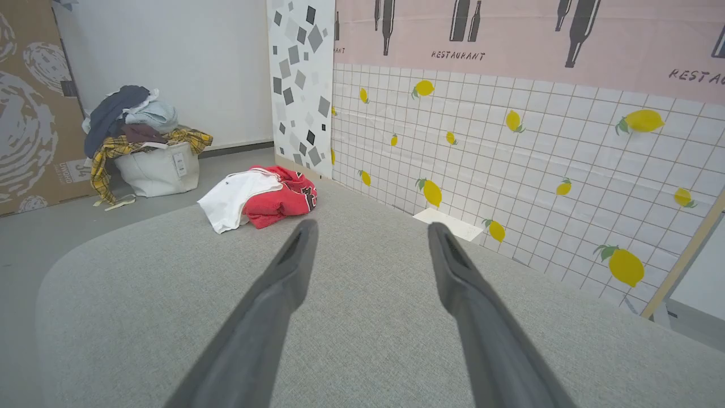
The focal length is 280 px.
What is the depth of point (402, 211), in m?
1.17
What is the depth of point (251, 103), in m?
1.95
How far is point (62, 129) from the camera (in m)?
1.12
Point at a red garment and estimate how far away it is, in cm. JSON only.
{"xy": [270, 205], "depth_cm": 44.1}
